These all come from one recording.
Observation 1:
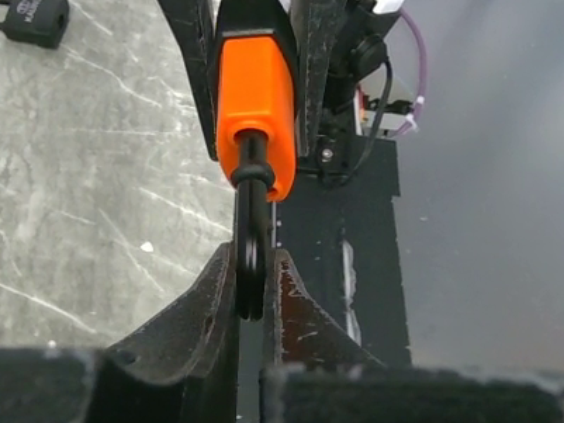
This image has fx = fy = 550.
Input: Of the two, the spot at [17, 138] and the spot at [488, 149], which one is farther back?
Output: the spot at [488, 149]
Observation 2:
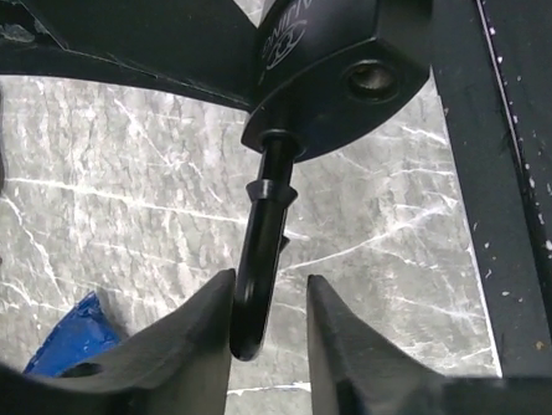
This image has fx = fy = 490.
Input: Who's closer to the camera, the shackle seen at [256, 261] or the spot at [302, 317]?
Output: the shackle seen at [256, 261]
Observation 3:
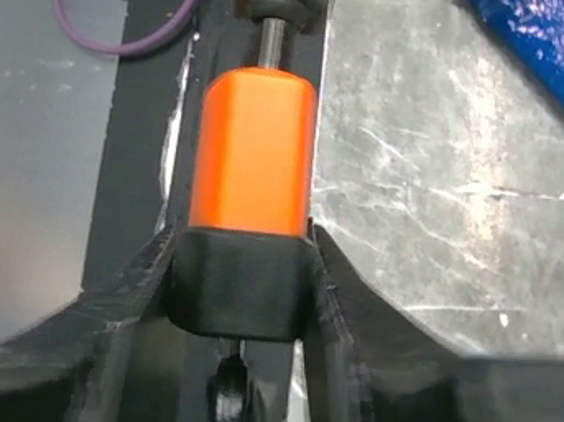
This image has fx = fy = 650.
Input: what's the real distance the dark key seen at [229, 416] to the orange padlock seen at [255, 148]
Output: 4 cm
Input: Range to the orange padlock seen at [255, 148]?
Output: 10 cm
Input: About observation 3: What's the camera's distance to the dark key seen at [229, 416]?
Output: 11 cm
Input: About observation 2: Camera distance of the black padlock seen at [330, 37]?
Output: 10 cm
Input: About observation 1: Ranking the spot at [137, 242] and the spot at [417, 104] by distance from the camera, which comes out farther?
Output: the spot at [417, 104]
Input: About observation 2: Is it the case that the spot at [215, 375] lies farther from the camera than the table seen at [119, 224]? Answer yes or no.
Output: no
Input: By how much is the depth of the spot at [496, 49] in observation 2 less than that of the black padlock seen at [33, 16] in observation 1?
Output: 22 cm
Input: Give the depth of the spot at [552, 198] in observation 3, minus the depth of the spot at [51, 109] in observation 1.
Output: -8 cm
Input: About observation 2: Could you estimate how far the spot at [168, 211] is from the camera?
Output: 39 cm
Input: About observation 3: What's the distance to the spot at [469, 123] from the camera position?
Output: 45 cm
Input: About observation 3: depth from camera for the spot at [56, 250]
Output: 47 cm
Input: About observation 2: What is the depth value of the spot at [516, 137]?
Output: 30 cm
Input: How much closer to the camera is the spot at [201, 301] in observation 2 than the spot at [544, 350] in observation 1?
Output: 38 cm
